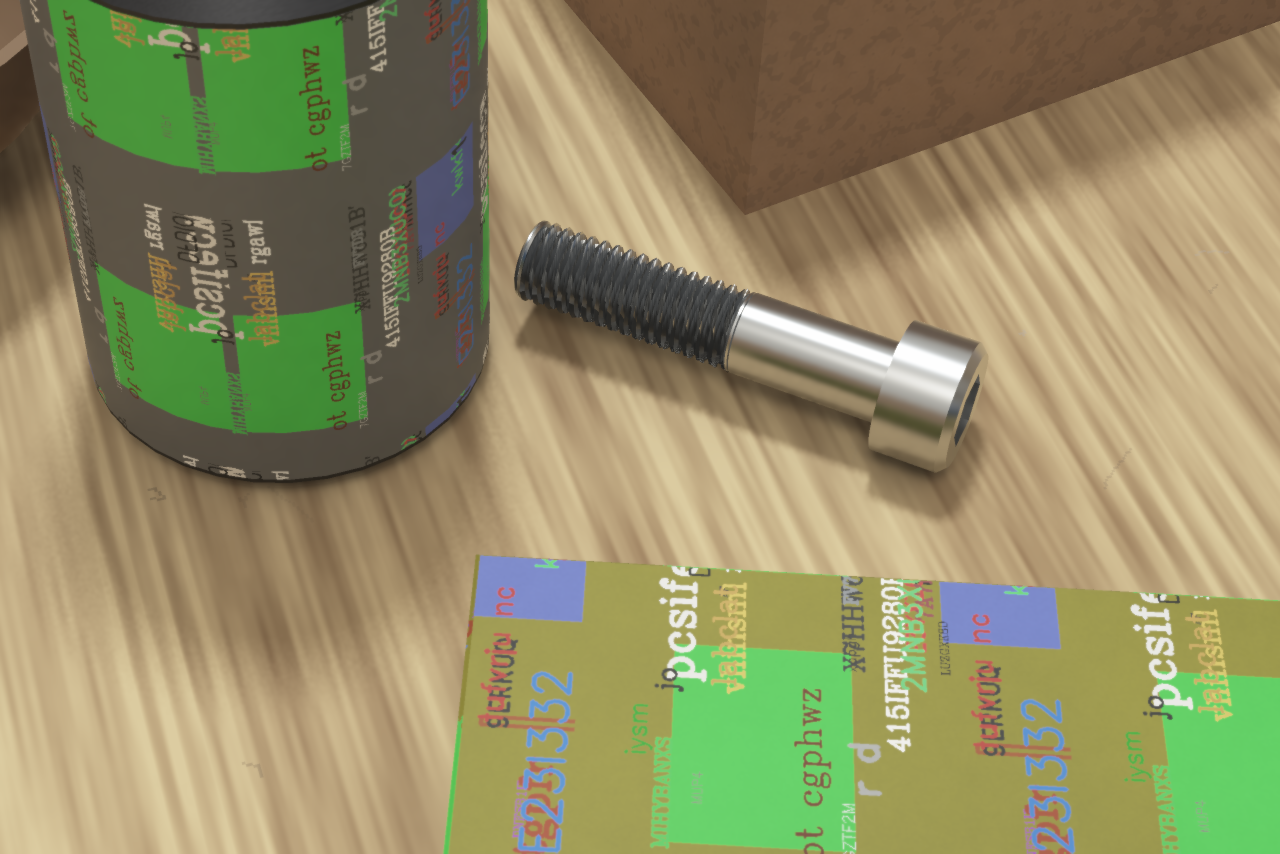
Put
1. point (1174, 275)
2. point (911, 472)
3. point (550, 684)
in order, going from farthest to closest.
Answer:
point (1174, 275) → point (911, 472) → point (550, 684)

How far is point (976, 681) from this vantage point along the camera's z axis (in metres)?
0.366

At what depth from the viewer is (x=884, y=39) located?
0.458m

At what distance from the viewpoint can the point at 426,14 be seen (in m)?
0.357

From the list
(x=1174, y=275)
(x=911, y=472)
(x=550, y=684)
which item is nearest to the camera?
(x=550, y=684)

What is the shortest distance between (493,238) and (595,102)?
0.152 ft

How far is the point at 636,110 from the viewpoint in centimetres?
49.3

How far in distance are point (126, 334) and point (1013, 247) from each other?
17.7 cm

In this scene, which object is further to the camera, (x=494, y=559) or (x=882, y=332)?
(x=882, y=332)

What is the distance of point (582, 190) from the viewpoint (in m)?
0.476

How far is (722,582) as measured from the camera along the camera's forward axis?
0.377 m

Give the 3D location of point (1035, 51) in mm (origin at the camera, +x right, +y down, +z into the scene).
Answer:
(81, -77, 485)

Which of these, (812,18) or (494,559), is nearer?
(494,559)

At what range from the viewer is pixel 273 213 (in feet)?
1.209

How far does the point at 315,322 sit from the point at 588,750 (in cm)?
8.7

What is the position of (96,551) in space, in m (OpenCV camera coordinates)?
(-0.094, 0.022, 0.410)

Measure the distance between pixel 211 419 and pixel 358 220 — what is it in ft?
0.171

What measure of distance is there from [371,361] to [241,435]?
0.089 ft

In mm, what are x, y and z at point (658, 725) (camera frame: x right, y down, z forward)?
(3, 45, 358)

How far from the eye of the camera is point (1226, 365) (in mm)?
451

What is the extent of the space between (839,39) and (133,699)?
0.181 metres

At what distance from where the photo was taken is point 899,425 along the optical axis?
0.416 metres
